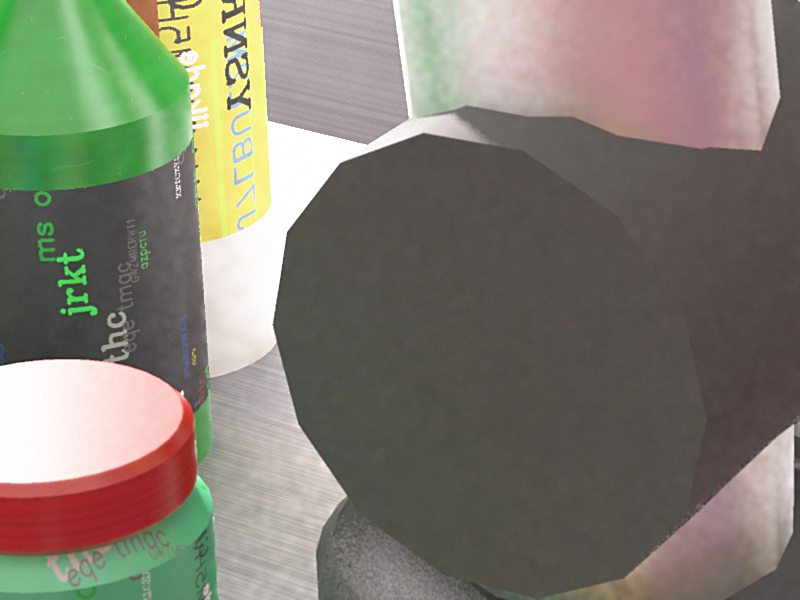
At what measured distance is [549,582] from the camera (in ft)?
2.37

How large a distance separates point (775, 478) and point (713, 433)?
6.3cm

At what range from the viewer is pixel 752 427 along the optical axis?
0.71 meters

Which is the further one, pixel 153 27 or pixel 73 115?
pixel 153 27

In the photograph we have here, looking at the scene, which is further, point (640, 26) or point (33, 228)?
point (33, 228)

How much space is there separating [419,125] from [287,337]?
57 mm

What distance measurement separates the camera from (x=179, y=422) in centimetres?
63.9

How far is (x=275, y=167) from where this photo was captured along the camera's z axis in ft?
3.55

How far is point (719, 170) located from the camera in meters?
0.71

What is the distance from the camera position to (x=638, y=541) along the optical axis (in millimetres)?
707

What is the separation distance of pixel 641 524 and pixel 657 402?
0.03 meters

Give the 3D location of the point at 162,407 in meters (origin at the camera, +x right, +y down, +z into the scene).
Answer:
(-0.044, 0.020, 0.645)

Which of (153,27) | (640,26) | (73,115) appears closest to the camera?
(640,26)

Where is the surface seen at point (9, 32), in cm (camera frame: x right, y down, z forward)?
(-9.5, -6.5, 84.5)

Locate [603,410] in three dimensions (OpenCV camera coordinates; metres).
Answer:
(0.041, 0.022, 0.699)

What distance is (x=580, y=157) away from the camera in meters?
0.69

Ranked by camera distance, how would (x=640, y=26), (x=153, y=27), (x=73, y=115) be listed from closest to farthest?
(x=640, y=26) < (x=73, y=115) < (x=153, y=27)

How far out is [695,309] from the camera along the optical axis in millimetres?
684

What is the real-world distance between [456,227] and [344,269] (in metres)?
0.03

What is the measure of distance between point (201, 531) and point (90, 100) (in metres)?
0.22

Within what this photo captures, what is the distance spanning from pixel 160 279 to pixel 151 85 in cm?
4.9

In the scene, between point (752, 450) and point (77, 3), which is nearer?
point (752, 450)

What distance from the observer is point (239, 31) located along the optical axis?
35.97 inches
